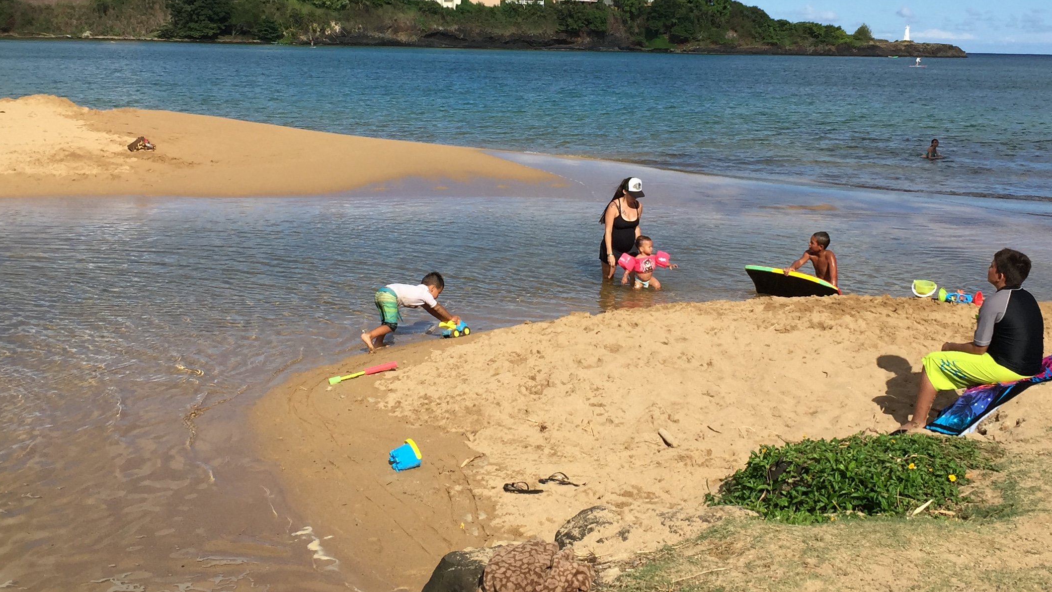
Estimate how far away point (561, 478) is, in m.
7.35
